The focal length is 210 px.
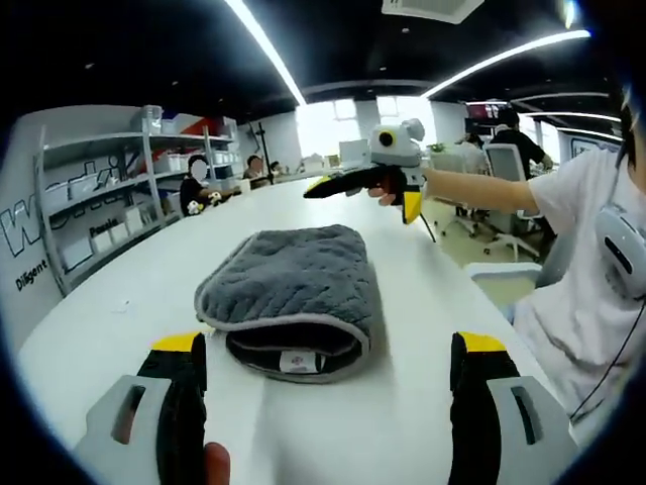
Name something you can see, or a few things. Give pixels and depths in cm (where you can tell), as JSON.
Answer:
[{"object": "table", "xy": [111, 313]}, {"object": "towel", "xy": [293, 278], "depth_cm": 15.6}]

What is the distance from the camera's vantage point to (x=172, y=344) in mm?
71

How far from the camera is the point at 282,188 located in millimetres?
1499

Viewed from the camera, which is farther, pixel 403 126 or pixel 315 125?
pixel 315 125

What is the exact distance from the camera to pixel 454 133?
16.850 ft

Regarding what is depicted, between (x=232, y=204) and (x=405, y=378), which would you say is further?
(x=232, y=204)

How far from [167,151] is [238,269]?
381.7 centimetres

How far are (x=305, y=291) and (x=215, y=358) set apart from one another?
0.433 ft

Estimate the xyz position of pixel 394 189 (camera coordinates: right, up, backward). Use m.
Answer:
(0.108, 0.085, -0.324)

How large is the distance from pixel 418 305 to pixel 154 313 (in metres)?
0.38

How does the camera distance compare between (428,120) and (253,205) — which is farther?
(428,120)

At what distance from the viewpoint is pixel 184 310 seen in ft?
0.83

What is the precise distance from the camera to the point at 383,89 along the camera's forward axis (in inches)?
182.13

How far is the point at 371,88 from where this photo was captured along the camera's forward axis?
458.5cm

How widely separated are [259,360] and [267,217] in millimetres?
598

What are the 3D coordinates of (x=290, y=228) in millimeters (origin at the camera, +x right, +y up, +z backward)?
(-94, 35, -541)

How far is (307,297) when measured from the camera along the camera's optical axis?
137 millimetres

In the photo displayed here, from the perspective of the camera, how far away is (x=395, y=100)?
197.08 inches
